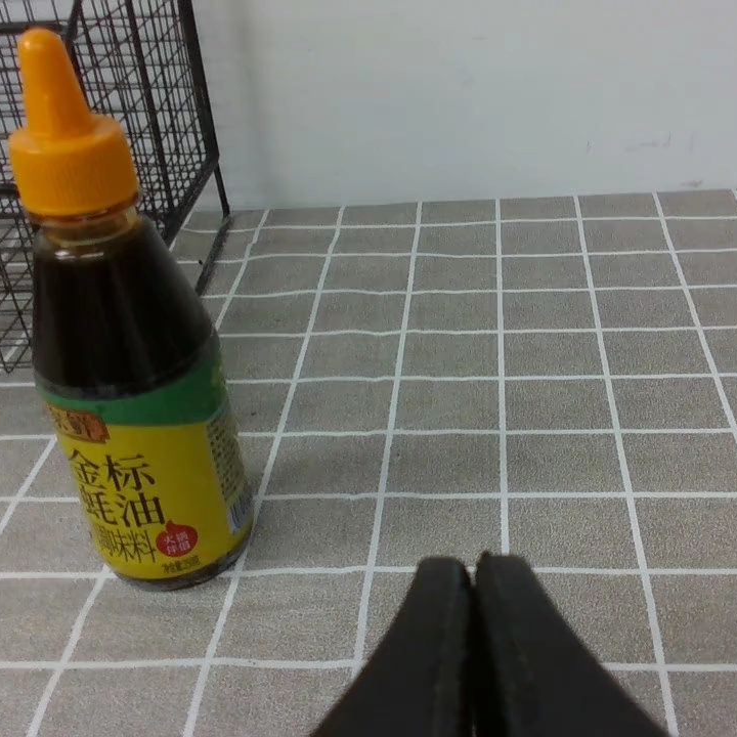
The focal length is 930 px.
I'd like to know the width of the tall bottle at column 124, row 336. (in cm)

4.7 centimetres

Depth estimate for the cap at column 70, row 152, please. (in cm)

25.2 centimetres

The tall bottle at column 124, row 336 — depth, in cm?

27.3 centimetres

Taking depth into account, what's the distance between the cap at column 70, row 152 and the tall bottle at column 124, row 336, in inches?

2.1 inches

